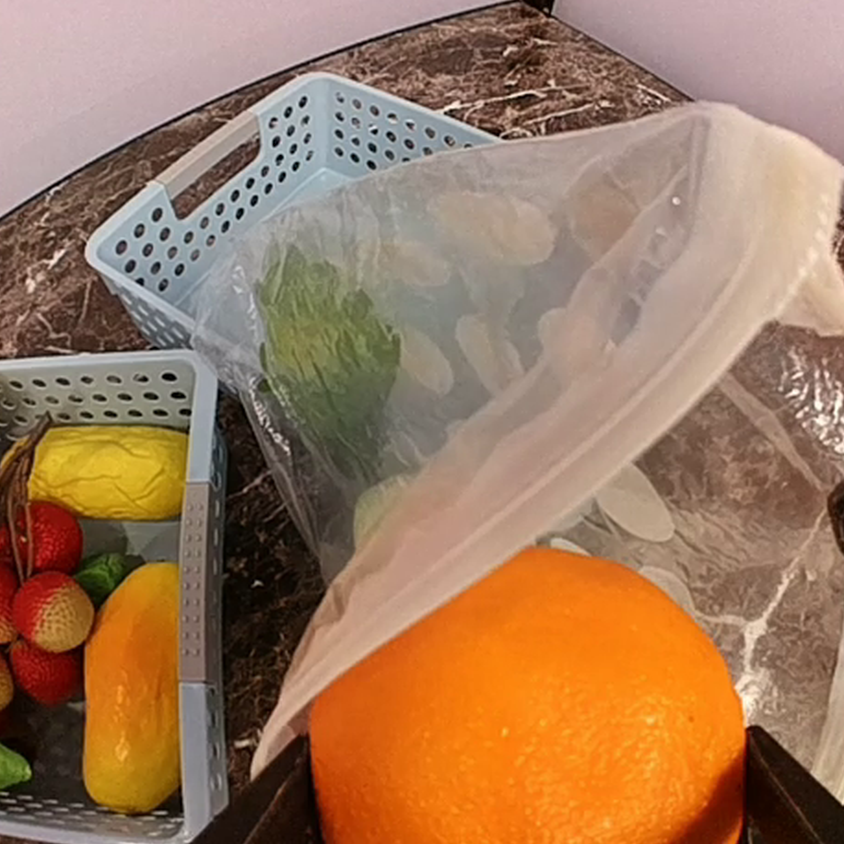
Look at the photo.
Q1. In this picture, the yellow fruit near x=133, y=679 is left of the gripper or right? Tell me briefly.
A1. For the yellow fruit near x=133, y=679, it's left.

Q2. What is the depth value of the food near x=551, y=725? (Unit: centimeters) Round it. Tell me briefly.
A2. Depth: 7 cm.

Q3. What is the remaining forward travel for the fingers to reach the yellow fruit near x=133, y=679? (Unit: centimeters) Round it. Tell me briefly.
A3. That'd be 9 cm.

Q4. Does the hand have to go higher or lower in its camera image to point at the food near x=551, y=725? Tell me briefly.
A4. Camera frame says up.

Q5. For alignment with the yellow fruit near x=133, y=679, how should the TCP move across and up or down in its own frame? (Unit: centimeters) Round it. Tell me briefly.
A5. It's 16 cm to the left and 9 cm down.

